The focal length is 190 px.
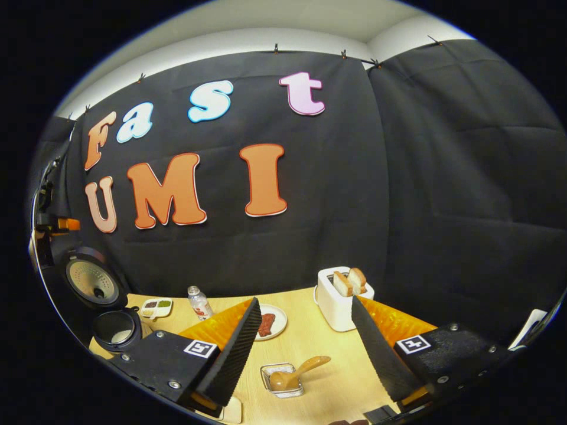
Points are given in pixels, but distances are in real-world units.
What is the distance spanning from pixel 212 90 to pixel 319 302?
1043mm

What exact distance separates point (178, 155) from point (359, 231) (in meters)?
0.857

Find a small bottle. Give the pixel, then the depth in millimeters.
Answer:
(198, 303), 488 millimeters

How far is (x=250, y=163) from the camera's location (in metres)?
0.695

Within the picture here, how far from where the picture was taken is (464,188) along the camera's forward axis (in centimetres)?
41.3

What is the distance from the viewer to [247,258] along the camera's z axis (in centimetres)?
76.0

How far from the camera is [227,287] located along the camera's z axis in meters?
0.767

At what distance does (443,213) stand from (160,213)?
109.6 centimetres

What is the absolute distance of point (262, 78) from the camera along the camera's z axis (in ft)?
2.086

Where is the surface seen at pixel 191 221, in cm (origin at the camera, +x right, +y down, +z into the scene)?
(-37.2, 3.7, 69.6)

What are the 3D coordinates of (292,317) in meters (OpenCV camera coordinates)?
(0.020, 0.408, 0.556)

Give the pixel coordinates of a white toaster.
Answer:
(335, 307)

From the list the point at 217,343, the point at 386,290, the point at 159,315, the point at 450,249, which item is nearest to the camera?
the point at 217,343

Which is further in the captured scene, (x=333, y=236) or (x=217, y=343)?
(x=333, y=236)

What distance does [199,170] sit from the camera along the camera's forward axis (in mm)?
668

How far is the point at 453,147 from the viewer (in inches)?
16.83

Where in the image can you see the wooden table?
(330, 384)

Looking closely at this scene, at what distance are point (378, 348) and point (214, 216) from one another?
2.376ft

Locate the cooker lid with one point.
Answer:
(94, 282)

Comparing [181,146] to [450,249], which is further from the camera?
[181,146]

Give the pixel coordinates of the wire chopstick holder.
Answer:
(295, 391)

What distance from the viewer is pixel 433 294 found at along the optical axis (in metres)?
0.512
